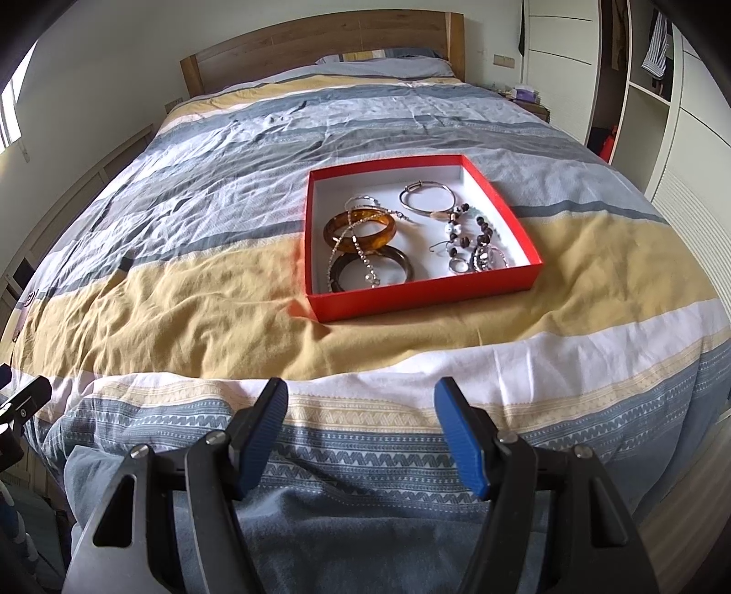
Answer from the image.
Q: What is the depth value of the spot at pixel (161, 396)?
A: 16.3 cm
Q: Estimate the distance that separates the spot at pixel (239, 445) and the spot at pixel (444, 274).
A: 22.8 cm
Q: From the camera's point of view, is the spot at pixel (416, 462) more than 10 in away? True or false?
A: False
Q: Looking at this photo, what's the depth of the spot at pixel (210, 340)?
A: 22.1 cm
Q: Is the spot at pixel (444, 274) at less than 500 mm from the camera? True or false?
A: True
